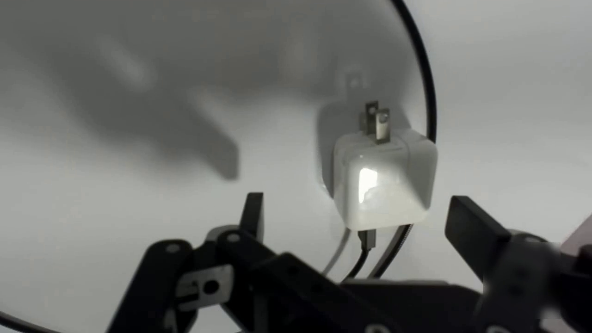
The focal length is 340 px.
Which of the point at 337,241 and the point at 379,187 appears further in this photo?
the point at 337,241

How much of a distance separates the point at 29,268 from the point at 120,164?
3.23 inches

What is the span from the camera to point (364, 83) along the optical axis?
0.561 feet

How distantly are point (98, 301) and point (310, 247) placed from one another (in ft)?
0.428

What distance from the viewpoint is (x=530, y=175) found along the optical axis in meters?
0.213

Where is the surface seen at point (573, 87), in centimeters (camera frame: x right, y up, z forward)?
(15.5, 4.5, 19.0)

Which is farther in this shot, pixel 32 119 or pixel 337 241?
pixel 337 241

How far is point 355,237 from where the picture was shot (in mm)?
215

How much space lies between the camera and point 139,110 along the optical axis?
15.8 centimetres

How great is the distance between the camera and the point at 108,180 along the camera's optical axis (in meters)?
0.170

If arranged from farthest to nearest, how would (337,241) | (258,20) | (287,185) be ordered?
(337,241), (287,185), (258,20)

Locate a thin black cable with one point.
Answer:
(430, 94)

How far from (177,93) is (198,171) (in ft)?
0.136

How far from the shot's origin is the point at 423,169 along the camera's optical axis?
0.550ft

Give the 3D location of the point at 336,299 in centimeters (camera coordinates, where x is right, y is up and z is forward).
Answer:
(0.9, -3.1, 7.9)

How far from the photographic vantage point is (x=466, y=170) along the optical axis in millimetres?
205

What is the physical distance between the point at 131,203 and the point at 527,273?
172mm

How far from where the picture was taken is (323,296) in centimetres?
8.1

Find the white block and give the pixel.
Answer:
(384, 184)
